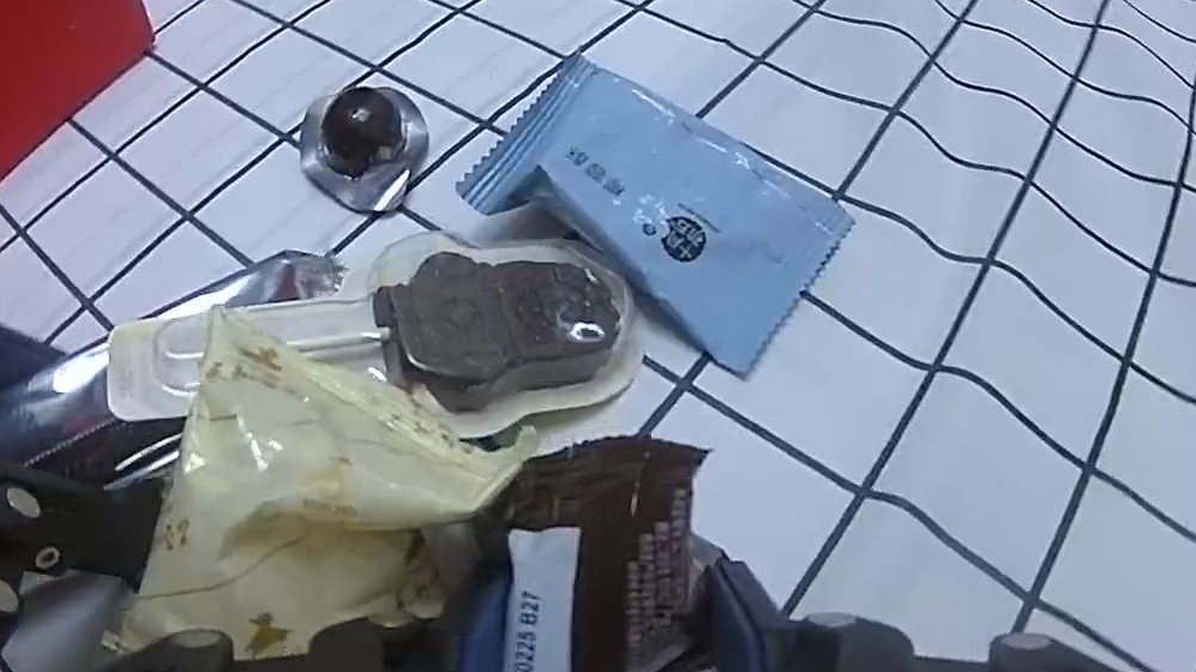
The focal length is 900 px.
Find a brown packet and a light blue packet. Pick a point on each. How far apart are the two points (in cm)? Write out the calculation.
Brown packet: pixel (595, 523), depth: about 12.1 cm
Light blue packet: pixel (708, 226), depth: about 21.1 cm
Gap across the image: about 6.1 cm
Depth gap = 21.1 - 12.1 = 9.0 cm
Distance = sqrt(gap across the image^2 + depth gap^2) = sqrt(6.1^2 + 9.0^2) = 10.9 cm
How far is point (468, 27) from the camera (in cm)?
27.5
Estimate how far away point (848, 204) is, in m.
0.233
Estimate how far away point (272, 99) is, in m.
0.256
